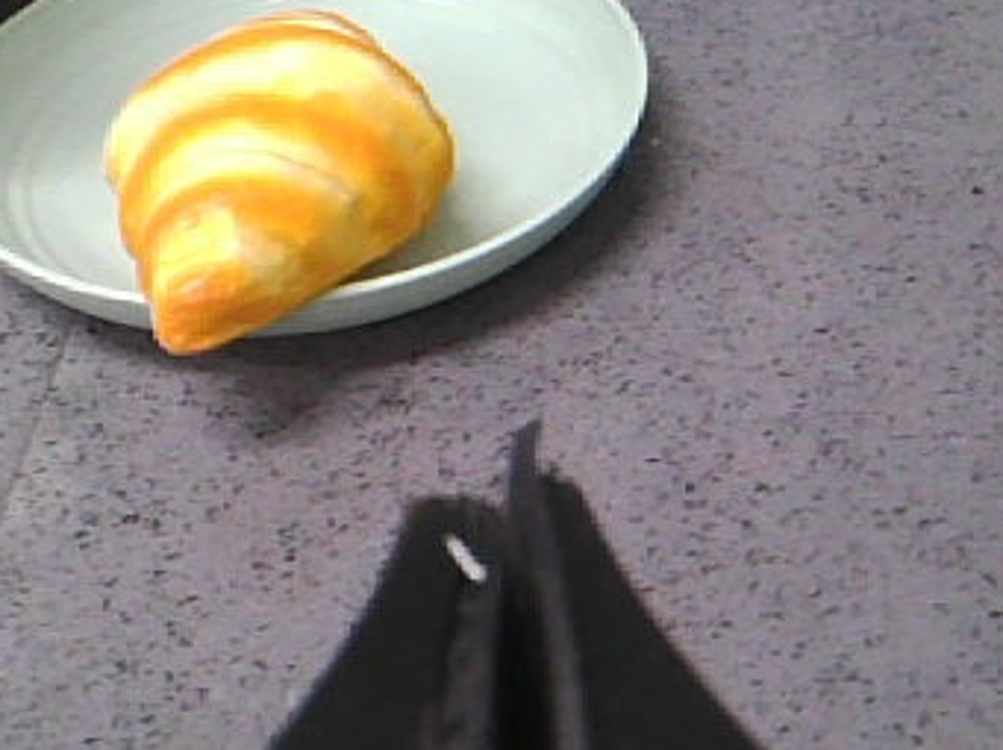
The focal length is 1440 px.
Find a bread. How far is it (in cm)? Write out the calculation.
Pixel: (280, 154)
Edges: (125, 244), (416, 83)
Size in pixels = sqrt((416 - 125)^2 + (244 - 83)^2) = 333 px
Actual size ≈ 7.7 cm
Depth = focal length * actual size / size in pixels = 1440 * 7.7 / 333 = 33.3 cm
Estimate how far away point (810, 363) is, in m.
0.337
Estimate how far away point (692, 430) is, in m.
0.323
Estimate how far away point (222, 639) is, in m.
0.286
